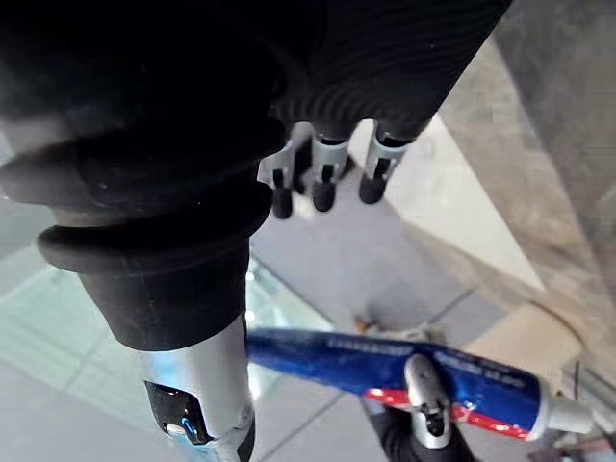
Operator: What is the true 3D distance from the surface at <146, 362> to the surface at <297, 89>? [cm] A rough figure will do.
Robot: 8
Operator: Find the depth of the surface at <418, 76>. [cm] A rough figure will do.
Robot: 7
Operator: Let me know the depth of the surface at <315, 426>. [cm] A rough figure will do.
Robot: 87
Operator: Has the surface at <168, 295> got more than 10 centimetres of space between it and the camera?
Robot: No
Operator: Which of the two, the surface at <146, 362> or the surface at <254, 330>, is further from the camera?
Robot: surface at <254, 330>
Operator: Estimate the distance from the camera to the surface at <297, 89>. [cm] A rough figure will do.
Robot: 7
